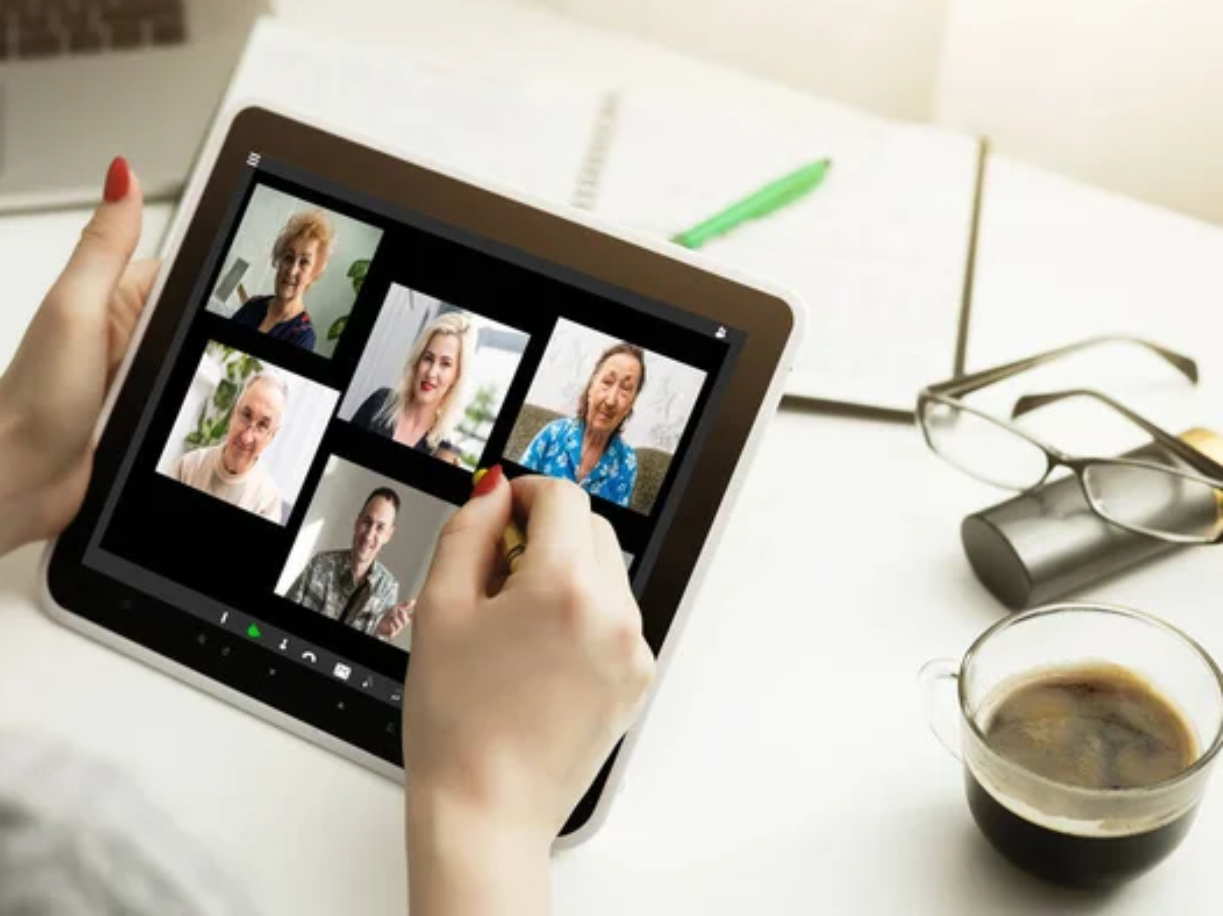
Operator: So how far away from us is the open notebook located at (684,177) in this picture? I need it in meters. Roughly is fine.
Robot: 1.19 meters
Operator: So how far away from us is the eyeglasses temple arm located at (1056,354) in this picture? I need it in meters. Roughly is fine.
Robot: 1.08 meters
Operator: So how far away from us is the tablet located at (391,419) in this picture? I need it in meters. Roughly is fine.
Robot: 0.98 meters
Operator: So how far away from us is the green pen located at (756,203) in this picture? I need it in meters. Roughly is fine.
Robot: 1.16 meters
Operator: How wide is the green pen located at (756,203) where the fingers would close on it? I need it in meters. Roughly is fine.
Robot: 0.01 meters
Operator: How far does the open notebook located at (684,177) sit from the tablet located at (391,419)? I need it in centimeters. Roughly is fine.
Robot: 27 centimeters
